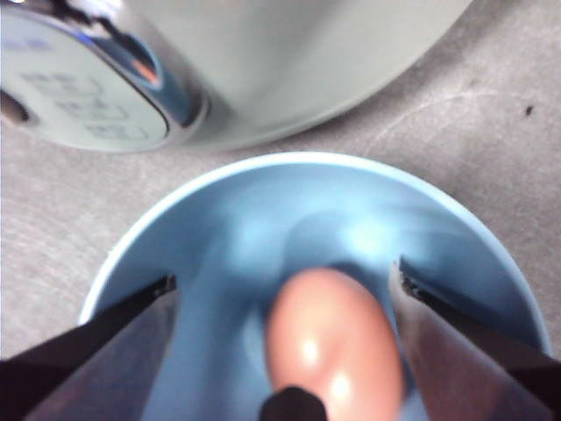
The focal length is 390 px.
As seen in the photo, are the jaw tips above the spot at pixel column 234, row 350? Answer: yes
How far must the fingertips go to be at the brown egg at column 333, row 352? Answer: 2.6 centimetres
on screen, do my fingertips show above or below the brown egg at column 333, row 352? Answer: above
